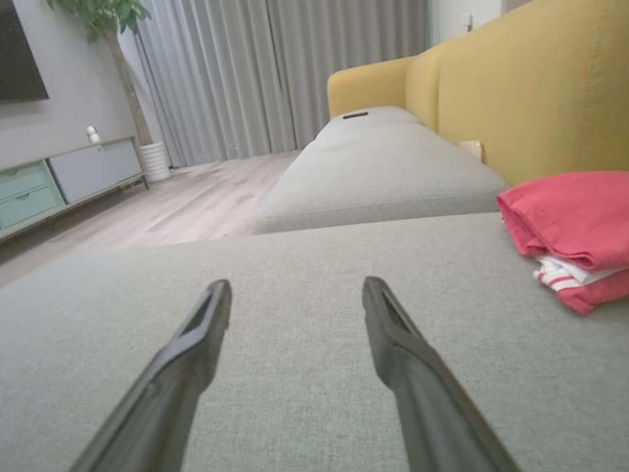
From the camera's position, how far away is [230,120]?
390.9 cm

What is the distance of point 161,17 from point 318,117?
196.2 centimetres

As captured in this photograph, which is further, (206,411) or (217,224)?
(217,224)

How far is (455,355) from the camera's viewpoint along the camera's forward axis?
0.225 meters

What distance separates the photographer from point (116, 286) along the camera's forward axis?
0.399 m

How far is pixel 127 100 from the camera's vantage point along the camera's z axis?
3316 millimetres

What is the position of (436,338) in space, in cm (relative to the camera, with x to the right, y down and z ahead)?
(8.8, 7.4, 24.1)

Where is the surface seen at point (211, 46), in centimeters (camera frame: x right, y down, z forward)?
(-110.2, -201.5, 362.9)

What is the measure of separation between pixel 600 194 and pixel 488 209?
370 mm

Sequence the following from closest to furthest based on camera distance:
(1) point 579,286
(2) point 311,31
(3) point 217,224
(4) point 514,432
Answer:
(4) point 514,432 < (1) point 579,286 < (3) point 217,224 < (2) point 311,31

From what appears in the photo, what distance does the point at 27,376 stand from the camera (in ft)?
0.878

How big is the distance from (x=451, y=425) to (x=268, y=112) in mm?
4055

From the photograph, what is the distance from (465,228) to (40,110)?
10.487 ft

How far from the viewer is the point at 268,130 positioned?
153.72 inches

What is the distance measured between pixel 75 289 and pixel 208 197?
2104 mm

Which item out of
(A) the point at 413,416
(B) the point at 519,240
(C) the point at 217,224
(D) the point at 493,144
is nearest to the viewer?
(A) the point at 413,416

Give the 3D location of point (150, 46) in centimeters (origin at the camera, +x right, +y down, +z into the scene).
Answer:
(-181.2, -208.7, 369.0)

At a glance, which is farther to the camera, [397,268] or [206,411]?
[397,268]

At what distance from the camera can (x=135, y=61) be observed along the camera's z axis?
11.842 feet

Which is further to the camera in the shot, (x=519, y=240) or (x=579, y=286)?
(x=519, y=240)

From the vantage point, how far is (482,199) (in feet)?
2.176

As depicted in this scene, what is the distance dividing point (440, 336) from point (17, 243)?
281.5 cm

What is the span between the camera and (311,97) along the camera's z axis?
3.723 m
